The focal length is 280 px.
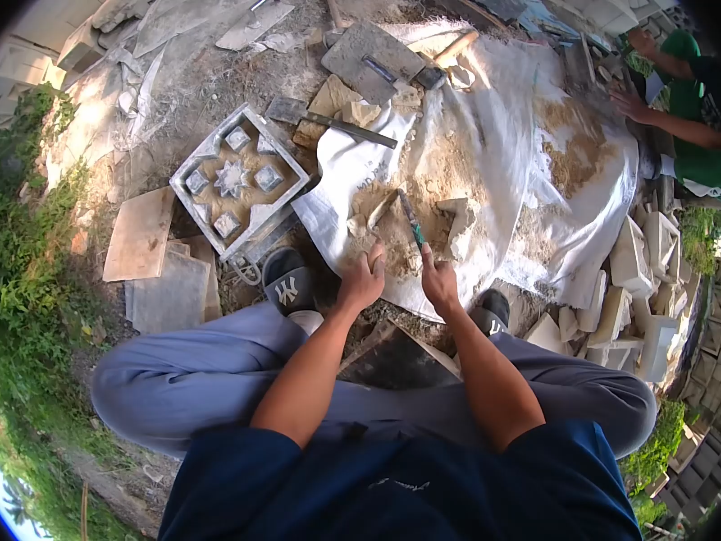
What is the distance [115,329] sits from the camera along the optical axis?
25.00 inches

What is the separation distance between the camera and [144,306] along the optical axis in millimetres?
570

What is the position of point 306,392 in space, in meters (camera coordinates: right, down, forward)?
(-0.071, 0.158, 0.332)

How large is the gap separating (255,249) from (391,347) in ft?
1.213

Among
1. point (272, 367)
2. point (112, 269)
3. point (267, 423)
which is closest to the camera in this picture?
point (267, 423)

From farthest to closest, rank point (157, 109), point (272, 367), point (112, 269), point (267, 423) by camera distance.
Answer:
point (157, 109) → point (112, 269) → point (272, 367) → point (267, 423)

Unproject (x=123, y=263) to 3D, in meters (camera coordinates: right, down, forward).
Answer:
(-0.601, -0.025, 0.514)

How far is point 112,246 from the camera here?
0.539 meters

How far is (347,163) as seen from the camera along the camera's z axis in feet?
1.797

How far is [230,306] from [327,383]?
401 millimetres

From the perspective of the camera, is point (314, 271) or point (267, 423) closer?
point (267, 423)

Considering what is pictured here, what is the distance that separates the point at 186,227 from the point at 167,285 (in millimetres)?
154

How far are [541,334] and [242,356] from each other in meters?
0.720

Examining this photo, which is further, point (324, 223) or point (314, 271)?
point (314, 271)

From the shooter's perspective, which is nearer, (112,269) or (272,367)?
(272,367)

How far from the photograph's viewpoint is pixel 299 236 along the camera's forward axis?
24.34 inches

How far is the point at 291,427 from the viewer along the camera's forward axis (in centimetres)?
29.1

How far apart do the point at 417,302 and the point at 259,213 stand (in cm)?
38.7

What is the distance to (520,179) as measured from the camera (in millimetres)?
561

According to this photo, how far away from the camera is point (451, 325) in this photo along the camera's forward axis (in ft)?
1.477

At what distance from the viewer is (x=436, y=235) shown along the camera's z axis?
0.600 meters

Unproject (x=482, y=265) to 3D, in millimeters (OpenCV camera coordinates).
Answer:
(290, -14, 614)

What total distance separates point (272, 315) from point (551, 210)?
723 mm
